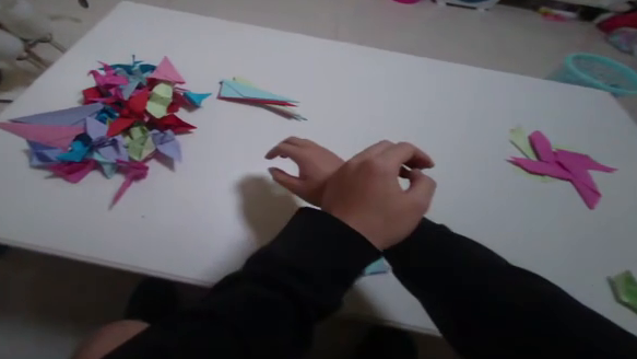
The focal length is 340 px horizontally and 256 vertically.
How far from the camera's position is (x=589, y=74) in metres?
1.447

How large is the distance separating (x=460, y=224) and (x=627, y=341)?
317 mm

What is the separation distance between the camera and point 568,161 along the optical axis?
30.29 inches

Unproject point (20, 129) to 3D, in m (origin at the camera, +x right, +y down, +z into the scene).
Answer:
(-0.446, -0.083, 0.418)

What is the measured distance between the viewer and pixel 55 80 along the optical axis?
0.464m

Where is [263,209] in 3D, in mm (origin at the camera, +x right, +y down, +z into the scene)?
(-79, 54, 504)

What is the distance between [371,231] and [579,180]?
614 mm

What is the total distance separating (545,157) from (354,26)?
1107 millimetres

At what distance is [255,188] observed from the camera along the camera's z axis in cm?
51.6

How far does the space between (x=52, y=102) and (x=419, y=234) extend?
556mm

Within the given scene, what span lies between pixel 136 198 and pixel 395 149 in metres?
0.347

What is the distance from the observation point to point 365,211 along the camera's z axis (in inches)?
11.69

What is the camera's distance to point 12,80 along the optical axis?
83.3 centimetres

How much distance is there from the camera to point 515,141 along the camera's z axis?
2.480 feet

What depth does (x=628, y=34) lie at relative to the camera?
2.077m

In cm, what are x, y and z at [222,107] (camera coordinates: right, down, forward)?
(-16.2, -15.8, 55.2)

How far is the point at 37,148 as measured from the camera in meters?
0.410
